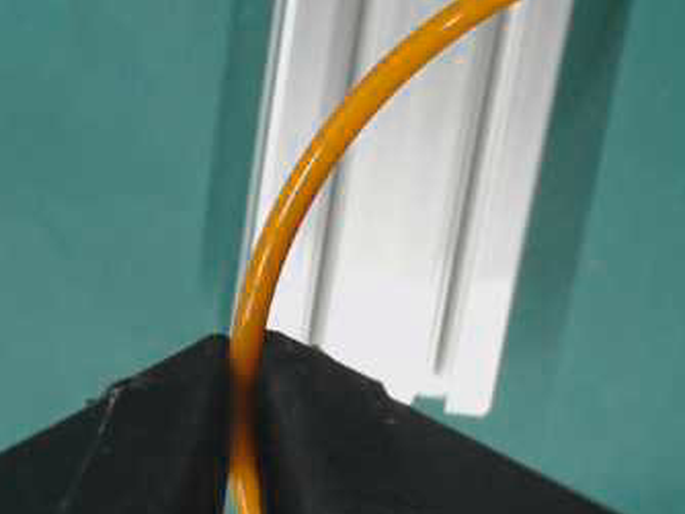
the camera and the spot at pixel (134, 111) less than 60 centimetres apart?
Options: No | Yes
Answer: Yes
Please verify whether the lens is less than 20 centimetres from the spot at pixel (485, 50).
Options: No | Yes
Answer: No
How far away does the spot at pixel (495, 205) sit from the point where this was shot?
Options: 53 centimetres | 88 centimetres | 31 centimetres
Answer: 31 centimetres
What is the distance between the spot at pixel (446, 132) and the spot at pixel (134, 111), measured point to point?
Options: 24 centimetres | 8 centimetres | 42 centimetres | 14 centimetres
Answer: 8 centimetres
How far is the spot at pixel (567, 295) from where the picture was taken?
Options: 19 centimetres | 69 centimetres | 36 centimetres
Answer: 36 centimetres
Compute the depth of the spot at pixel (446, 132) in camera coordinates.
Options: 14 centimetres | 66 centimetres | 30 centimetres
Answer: 30 centimetres
